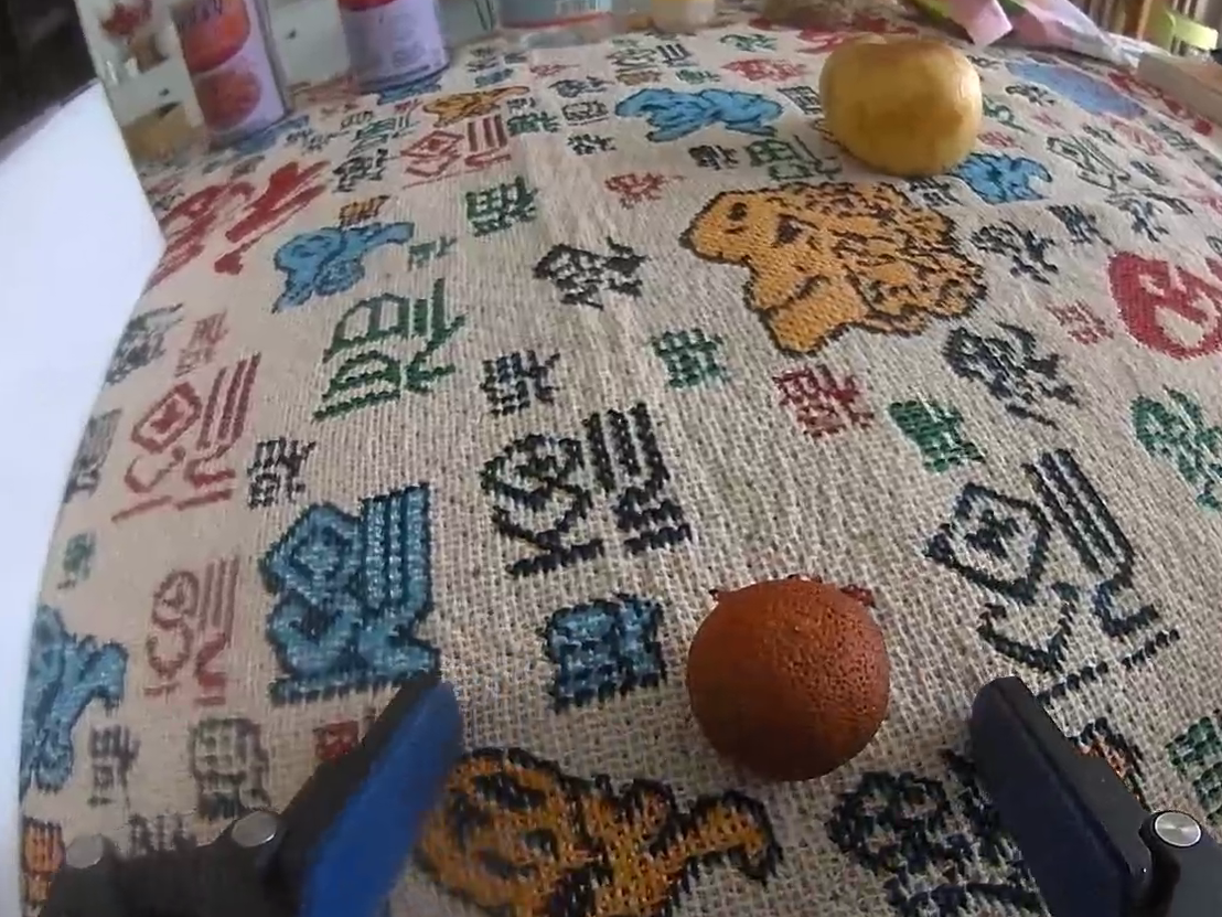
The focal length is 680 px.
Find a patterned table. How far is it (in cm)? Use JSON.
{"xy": [831, 344], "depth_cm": 17.3}
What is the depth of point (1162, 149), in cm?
28.8
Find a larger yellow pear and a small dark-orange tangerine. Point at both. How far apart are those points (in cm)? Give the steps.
Larger yellow pear: pixel (899, 104), depth ≈ 20.8 cm
Small dark-orange tangerine: pixel (789, 678), depth ≈ 9.3 cm
Offset in the image plane ≈ 17.6 cm
Depth offset = 20.8 − 9.3 = 11.5 cm
Straight-line distance = √(offset in the image plane² + depth offset²) = √(17.6² + 11.5²) = 21.0 cm
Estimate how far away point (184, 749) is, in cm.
10.6
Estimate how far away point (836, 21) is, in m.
0.383
